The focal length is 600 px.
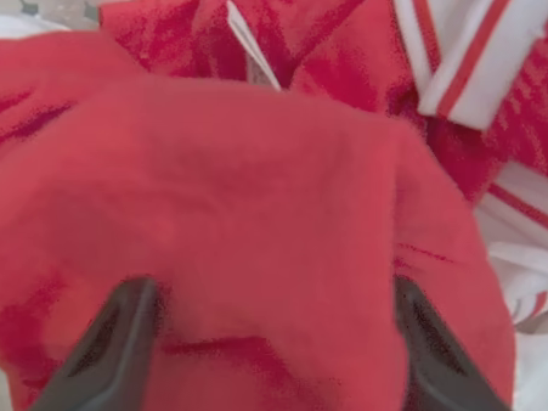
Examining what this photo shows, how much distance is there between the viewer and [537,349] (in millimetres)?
184

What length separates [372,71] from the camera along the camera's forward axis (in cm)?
15.5

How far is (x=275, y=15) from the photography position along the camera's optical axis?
173mm

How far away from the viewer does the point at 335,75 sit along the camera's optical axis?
0.532 ft

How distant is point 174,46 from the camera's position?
0.583 ft

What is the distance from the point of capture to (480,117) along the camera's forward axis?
135 millimetres

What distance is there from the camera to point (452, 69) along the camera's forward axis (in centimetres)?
13.7

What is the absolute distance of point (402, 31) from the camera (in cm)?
15.2

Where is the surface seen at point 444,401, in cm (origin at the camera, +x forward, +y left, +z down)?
(7.3, -2.1, 2.5)

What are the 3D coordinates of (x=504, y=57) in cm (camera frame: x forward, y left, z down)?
(12.7, -4.9, -3.1)

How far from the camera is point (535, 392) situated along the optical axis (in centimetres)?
19.0
